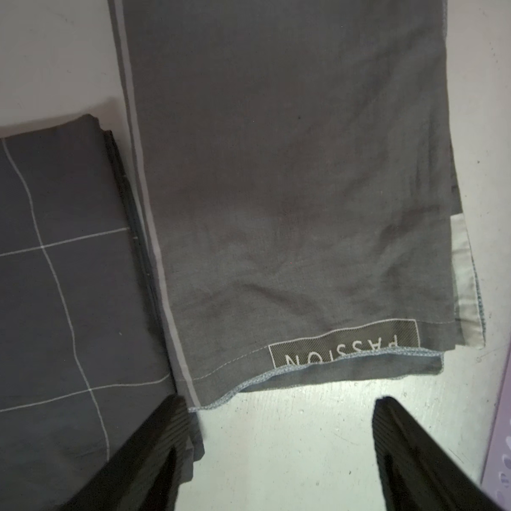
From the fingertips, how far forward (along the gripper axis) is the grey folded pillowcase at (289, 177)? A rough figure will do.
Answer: 5 in
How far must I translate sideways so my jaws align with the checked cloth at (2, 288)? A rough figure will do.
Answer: 7 in left
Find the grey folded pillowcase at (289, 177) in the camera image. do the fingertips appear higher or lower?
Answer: lower
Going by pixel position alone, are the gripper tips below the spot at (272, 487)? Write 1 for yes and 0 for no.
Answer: 0
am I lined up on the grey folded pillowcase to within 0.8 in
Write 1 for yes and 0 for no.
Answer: 0
